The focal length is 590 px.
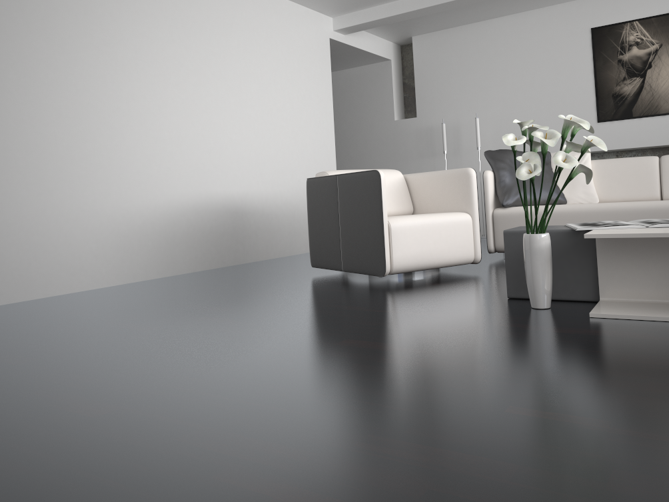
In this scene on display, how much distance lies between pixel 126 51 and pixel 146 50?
173 millimetres

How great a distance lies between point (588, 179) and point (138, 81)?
10.4 feet

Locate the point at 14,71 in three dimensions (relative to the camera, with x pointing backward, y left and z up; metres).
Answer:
(-3.41, 1.91, 1.07)

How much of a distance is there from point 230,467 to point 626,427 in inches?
31.2

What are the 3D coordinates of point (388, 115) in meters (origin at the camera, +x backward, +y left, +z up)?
(-7.39, -0.70, 1.73)

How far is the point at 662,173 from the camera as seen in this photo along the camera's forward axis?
4.20 meters

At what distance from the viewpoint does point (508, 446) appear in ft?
3.89

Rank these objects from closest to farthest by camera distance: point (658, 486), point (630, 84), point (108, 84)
1. point (658, 486)
2. point (108, 84)
3. point (630, 84)

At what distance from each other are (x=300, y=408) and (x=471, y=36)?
6197 millimetres

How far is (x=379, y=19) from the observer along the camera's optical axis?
5858 mm

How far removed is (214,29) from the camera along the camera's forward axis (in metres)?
4.74

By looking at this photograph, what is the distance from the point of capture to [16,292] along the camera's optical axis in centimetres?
349

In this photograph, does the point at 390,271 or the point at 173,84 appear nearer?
the point at 390,271

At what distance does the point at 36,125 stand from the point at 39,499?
9.93 ft

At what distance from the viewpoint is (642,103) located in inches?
227

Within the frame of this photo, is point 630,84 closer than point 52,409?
No

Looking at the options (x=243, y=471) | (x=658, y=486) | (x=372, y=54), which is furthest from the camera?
(x=372, y=54)

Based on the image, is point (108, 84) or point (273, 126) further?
point (273, 126)

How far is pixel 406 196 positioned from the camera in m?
4.12

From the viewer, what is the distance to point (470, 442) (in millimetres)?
1214

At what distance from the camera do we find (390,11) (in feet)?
18.9

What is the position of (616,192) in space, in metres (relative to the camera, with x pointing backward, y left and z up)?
(-4.32, -2.09, 0.43)

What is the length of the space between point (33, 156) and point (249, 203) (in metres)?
1.94
